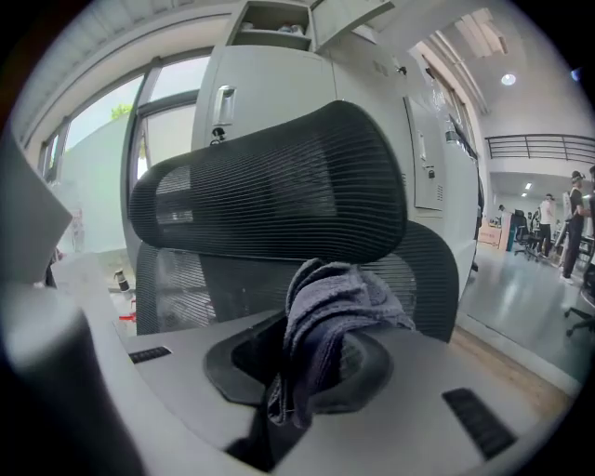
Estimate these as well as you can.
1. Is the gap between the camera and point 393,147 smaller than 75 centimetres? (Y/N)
Y
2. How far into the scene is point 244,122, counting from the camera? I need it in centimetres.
~22.8 centimetres
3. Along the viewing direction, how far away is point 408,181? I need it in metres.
~0.378 metres
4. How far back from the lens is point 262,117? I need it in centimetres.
~23.5 centimetres
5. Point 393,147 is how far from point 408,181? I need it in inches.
~4.8 inches
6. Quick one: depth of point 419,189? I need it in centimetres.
~39.6 centimetres
